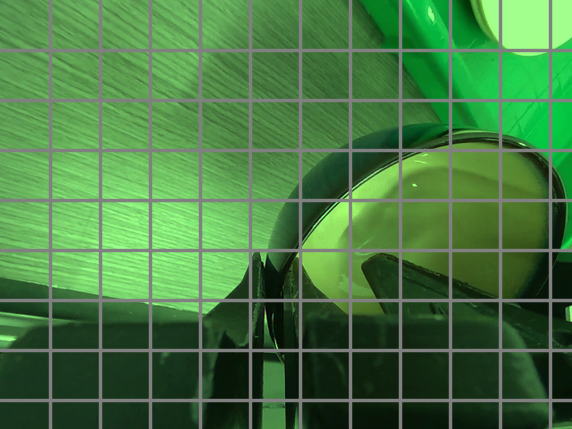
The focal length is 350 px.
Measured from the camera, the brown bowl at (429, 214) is 16.3 cm away.
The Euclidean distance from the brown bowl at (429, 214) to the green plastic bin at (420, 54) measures 8.0 cm.
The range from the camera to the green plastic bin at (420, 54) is 17.2 cm.
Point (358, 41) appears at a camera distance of 21.2 cm.
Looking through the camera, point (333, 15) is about 19.7 cm away.
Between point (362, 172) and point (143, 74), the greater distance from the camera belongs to point (143, 74).
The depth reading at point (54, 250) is 19.3 cm.
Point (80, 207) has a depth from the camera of 18.8 cm.
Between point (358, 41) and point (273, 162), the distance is 9.0 cm.
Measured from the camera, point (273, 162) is 22.7 cm away.
